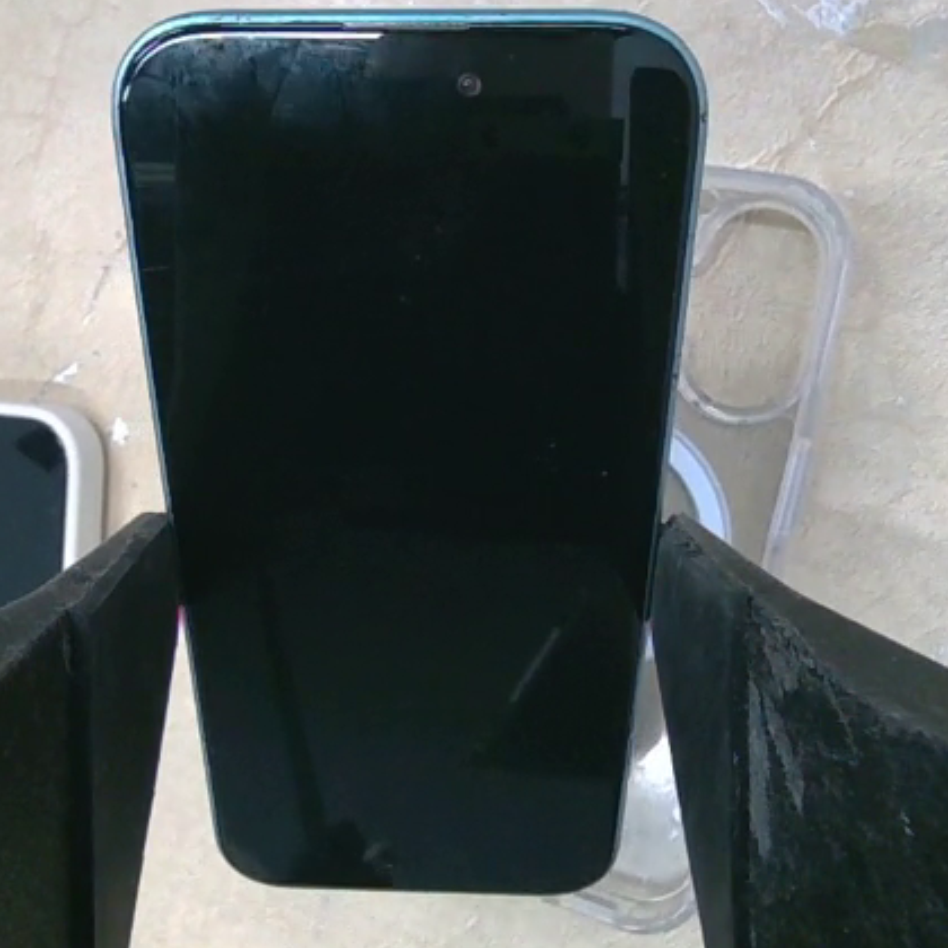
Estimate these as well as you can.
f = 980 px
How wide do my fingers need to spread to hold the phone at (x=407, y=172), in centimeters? I'd put it at 7.0 cm.
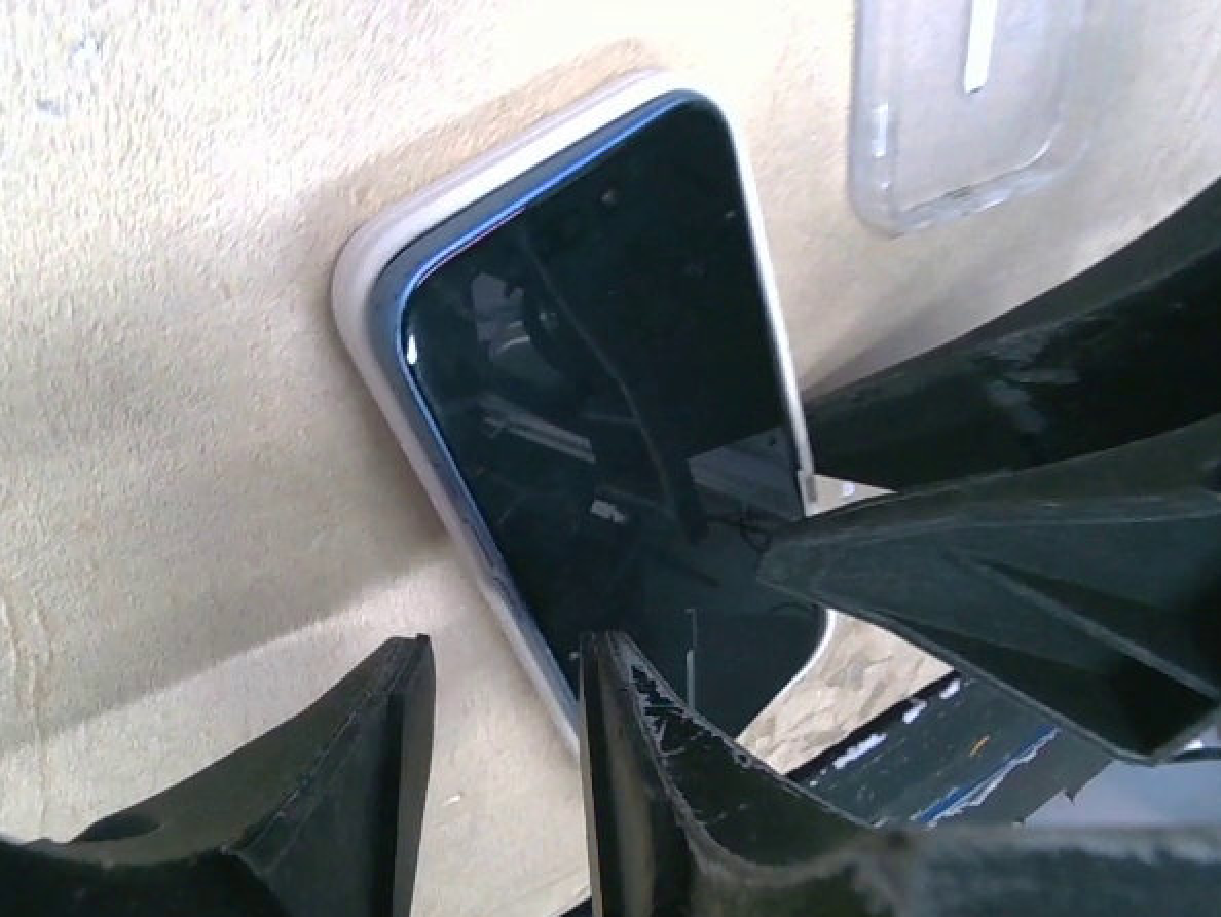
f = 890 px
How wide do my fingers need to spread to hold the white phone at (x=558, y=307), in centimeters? I'd put it at 7.3 cm.
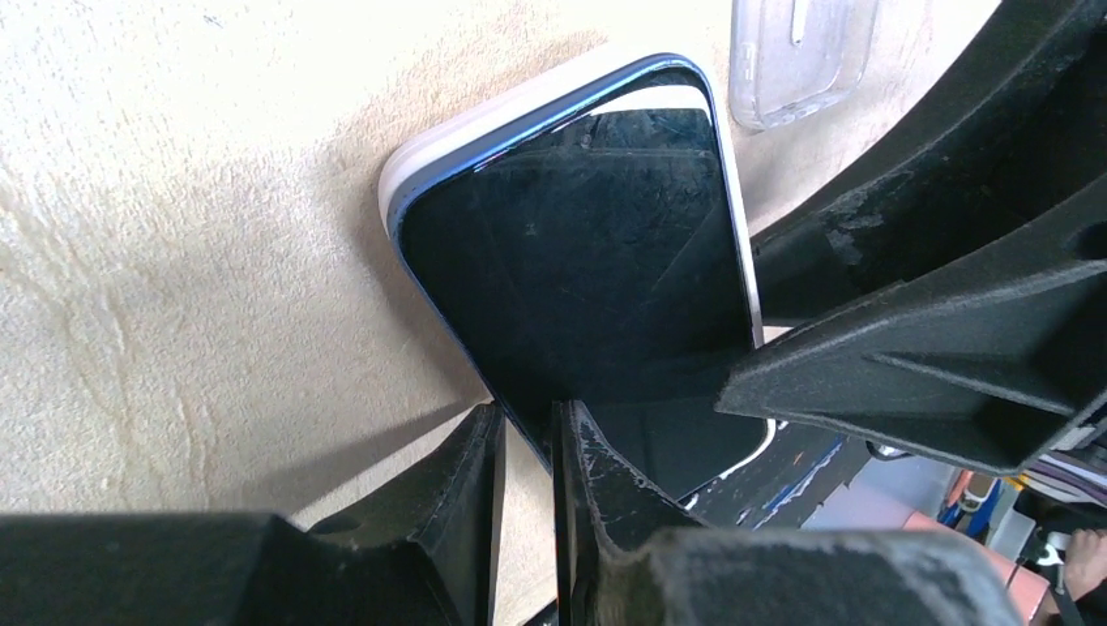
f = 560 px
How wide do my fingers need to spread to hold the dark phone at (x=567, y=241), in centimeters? I'd put it at 7.0 cm.
